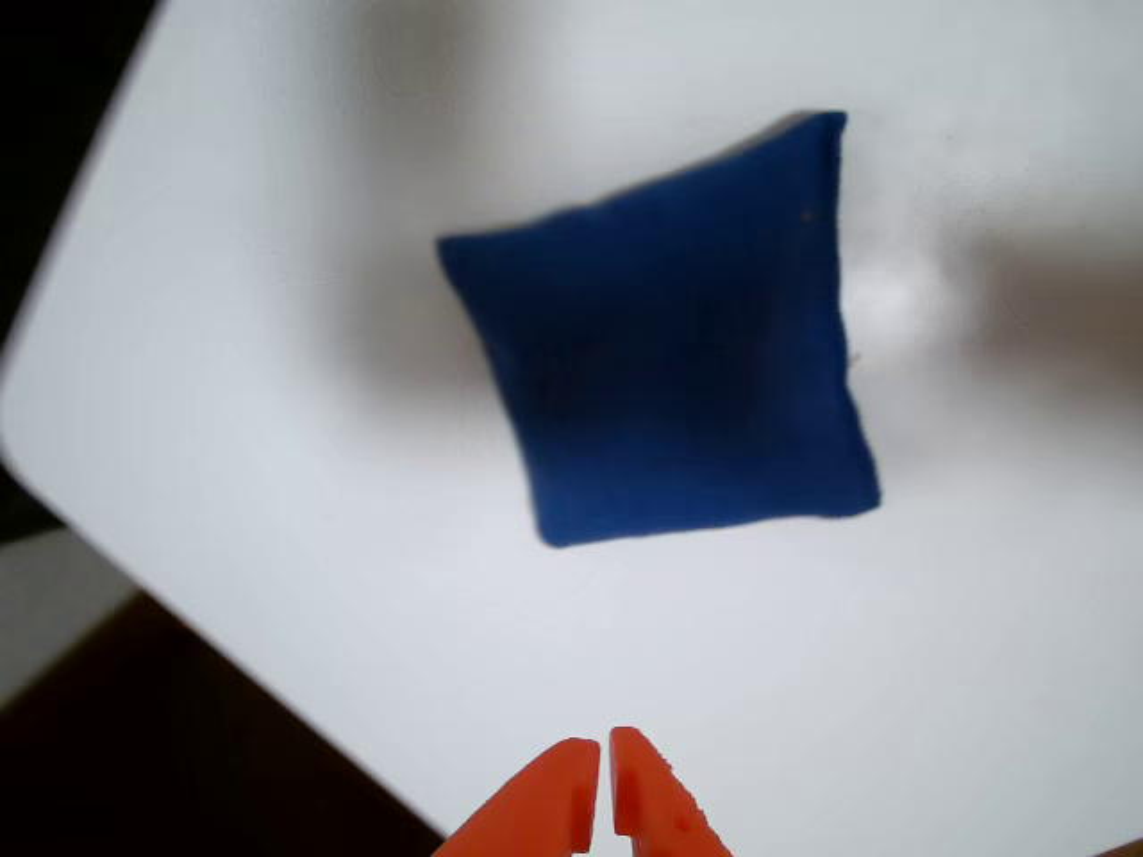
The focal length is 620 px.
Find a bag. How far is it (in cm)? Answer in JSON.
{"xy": [672, 349], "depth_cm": 20.2}
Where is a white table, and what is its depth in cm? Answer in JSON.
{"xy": [1001, 677], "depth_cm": 22.7}
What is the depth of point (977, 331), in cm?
18.2
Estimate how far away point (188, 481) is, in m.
0.26
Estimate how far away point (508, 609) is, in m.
0.25
